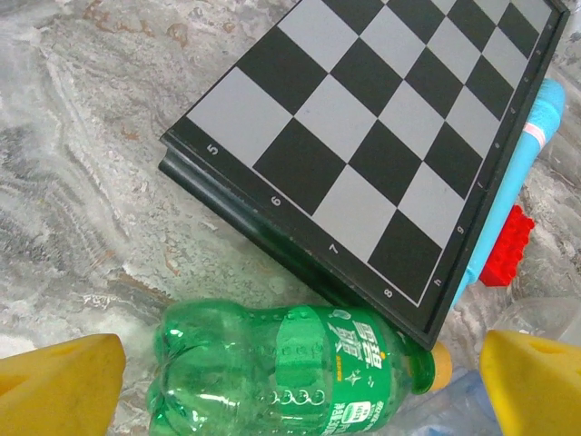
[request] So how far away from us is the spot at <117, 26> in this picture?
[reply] 0.21 m
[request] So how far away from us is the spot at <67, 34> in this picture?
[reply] 0.19 m
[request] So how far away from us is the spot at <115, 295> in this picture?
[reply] 0.18 m
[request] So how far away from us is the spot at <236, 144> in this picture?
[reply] 0.18 m
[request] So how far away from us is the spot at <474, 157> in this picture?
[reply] 0.24 m
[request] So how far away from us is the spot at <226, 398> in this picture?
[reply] 0.13 m
